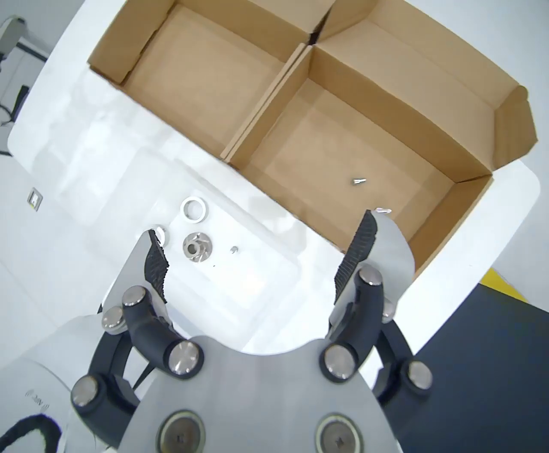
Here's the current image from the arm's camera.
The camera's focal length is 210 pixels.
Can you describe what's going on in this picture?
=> A two-fingered gripper is held open over a white table. Two open cardboard boxes sit at the far side, one with a couple of small metal pieces in it. Nearer the gripper, a metal hub and some white rings lie on a pale, see-through tray or lid.
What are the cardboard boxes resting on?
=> A white table
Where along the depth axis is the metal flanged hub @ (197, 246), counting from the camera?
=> About 14.5 inches.
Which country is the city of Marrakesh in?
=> Marrakesh is in Morocco.
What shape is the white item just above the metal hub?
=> A round ring
